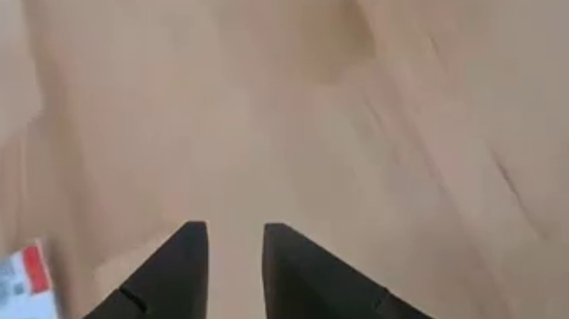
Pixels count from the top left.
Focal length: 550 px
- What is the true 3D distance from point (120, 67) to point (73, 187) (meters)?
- Approx. 0.054 m
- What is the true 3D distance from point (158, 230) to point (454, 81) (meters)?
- Approx. 0.110 m
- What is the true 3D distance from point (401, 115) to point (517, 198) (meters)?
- Approx. 0.036 m
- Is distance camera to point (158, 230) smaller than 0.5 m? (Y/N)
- Y
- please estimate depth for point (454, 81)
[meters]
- Approx. 0.156 m
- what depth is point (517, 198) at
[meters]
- Approx. 0.147 m
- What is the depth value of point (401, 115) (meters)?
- Approx. 0.162 m
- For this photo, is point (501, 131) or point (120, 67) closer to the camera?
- Point (501, 131)
